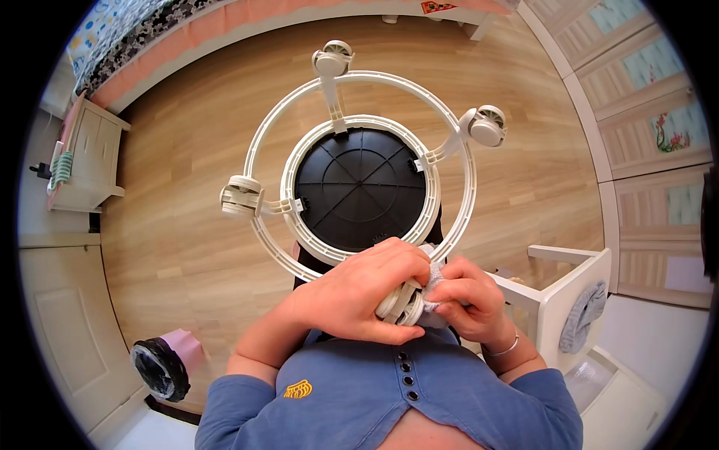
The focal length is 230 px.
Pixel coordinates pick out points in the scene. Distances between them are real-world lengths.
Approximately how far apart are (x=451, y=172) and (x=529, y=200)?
48.2cm

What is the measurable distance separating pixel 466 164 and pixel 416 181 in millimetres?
104

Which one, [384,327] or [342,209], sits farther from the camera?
[342,209]

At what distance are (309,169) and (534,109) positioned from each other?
1.45 metres

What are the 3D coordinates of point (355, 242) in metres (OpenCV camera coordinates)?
(-0.022, 0.025, 0.338)

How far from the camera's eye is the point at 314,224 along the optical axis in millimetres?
341

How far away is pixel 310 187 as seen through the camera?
345mm

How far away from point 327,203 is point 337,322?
0.663 feet

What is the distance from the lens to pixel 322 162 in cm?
34.7

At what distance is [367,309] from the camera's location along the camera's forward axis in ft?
0.58

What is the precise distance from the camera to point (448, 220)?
85.8 centimetres

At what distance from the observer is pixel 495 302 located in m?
0.18

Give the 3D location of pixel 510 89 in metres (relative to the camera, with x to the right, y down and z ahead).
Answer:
(0.810, -0.789, 0.972)

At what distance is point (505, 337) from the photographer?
212 millimetres

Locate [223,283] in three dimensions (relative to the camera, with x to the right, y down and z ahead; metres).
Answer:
(-0.581, 0.228, 0.757)

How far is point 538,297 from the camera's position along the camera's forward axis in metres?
0.43

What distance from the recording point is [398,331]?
0.18 m

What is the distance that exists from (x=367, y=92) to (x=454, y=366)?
93.0cm

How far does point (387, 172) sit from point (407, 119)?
0.62m
